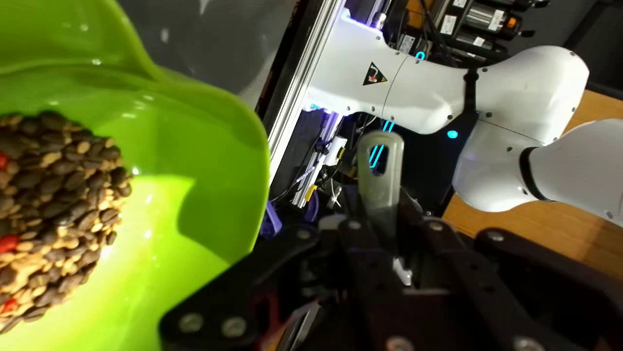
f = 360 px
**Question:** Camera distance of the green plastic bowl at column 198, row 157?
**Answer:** Maybe 198 millimetres.

